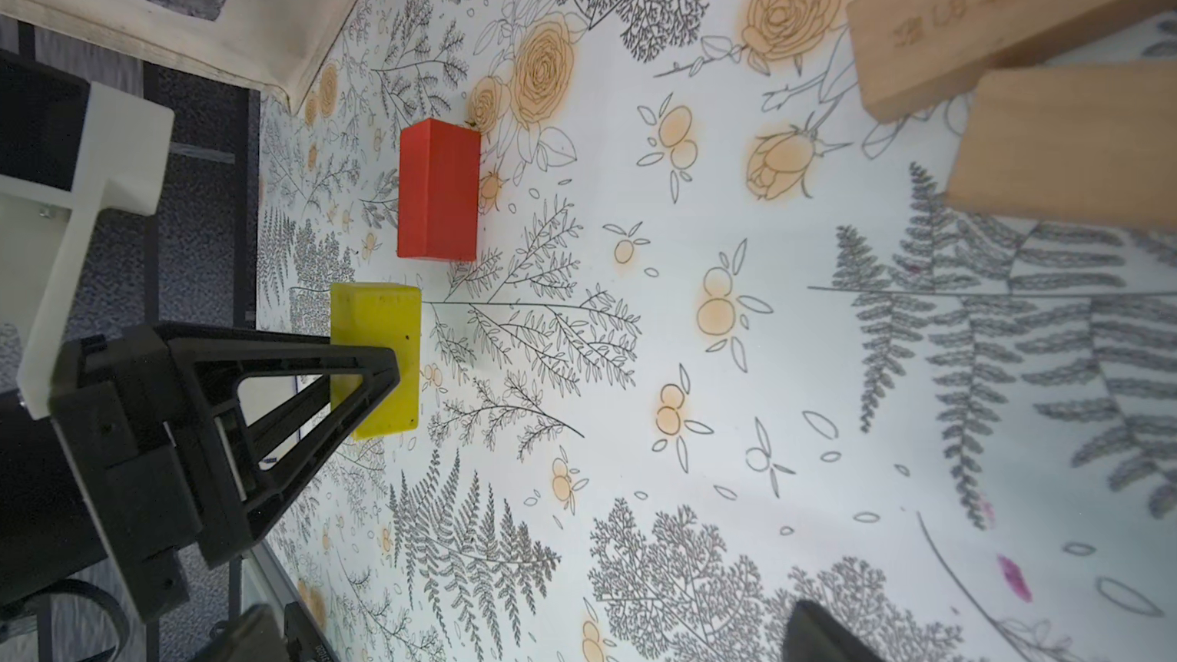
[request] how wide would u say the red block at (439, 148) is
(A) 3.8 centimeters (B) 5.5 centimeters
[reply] A
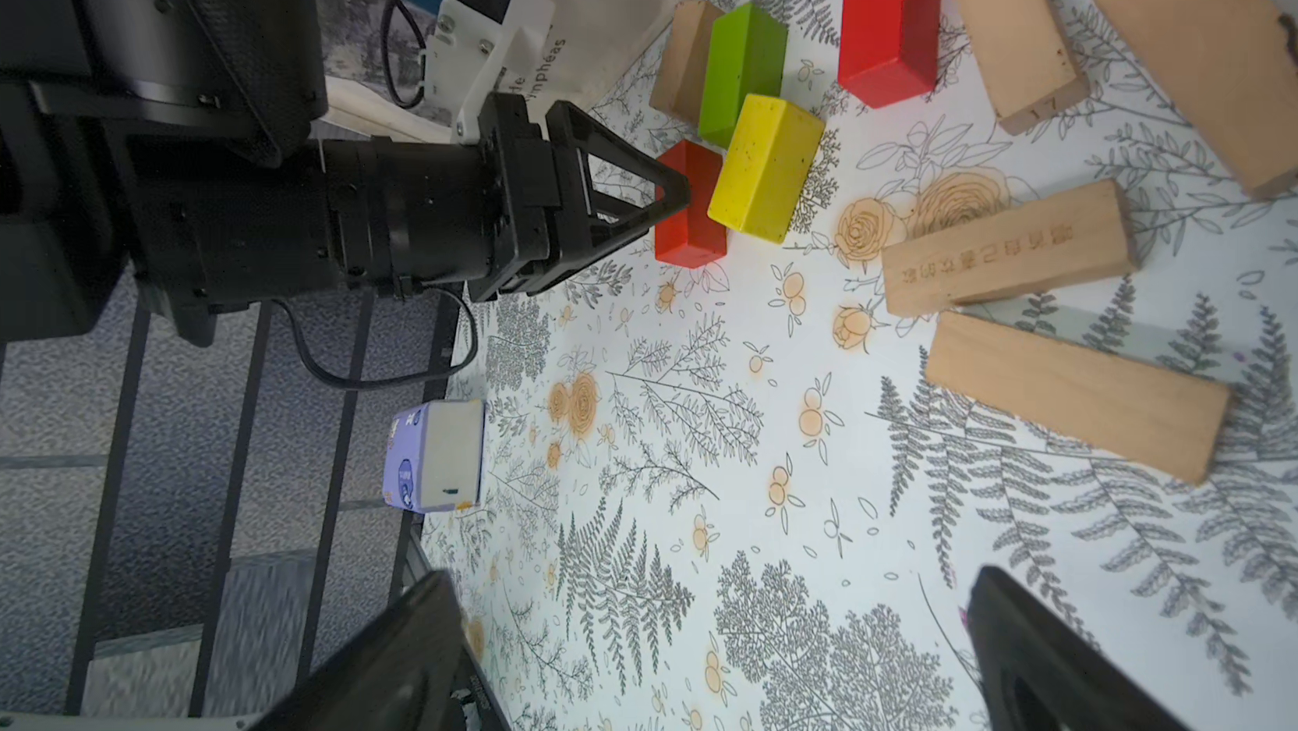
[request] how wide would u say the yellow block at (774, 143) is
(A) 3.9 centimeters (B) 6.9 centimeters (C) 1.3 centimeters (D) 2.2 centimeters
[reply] A
